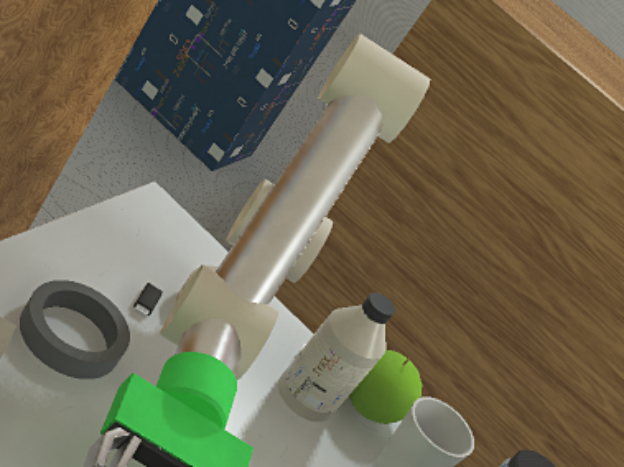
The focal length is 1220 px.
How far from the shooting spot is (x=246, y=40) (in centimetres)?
294.4

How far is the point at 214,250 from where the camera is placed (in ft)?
4.488

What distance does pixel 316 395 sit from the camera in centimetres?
122.0

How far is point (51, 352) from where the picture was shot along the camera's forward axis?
1.084 metres

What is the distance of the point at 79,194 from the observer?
8.922 feet

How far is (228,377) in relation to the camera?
1007mm

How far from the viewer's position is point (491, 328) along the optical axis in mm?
2411
